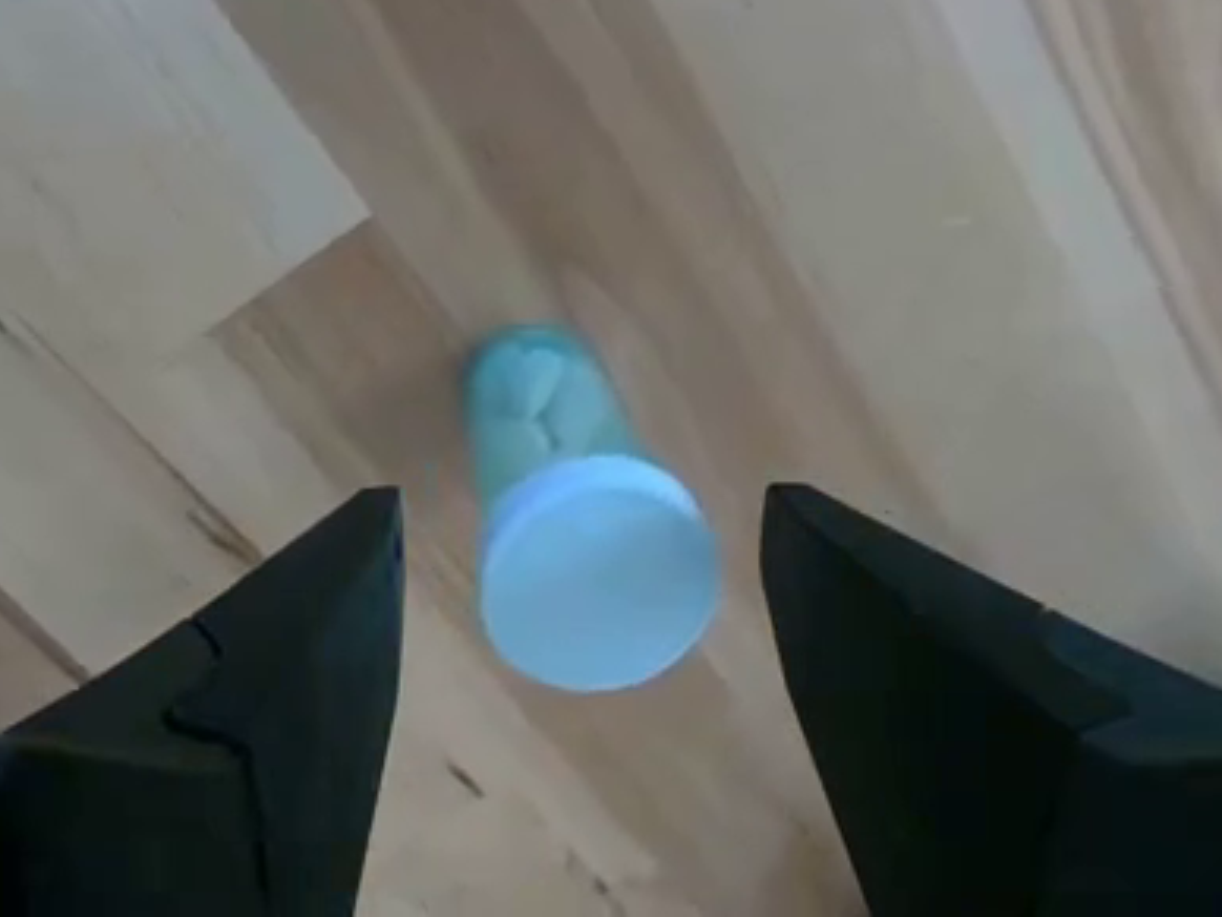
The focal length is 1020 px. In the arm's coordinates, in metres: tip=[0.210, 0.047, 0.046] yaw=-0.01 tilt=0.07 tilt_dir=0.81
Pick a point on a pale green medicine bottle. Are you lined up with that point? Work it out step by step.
Pale green medicine bottle: at (571, 515)
Where the gripper would land: (599, 524)
Offset right in the image ≈ -0.005 m
Offset up in the image ≈ 0.011 m
Image right, in the arm's axes = (cos(yaw), sin(yaw)) = (cos(-0.01), sin(-0.01)) = (1.000, -0.010)
Image up, in the arm's axes = (-sin(yaw), cos(yaw)) = (0.010, 1.000)
Move = offset right × image right + offset up × image up = -0.005 × (1.000, -0.010) + 0.011 × (0.010, 1.000) = (-0.005, 0.011) m
Goal = tip + move = (0.210, 0.047) + (-0.005, 0.011) = (0.205, 0.058) m
Length of the move = √((-0.005)² + 0.011²) = 0.012 m
Lined up (within 0.02 m)? 0.012 < 0.02, so yes
